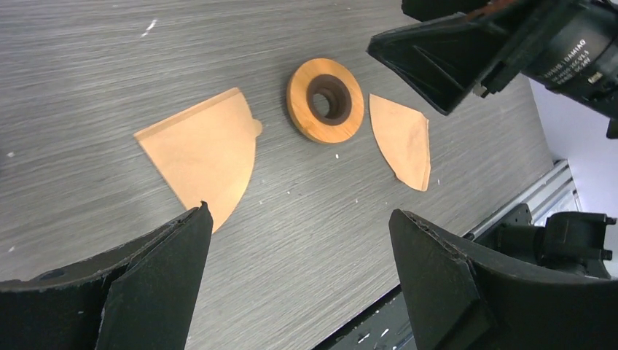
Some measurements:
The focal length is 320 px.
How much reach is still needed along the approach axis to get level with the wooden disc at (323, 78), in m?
approx. 0.238 meters
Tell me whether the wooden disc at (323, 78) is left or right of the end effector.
right
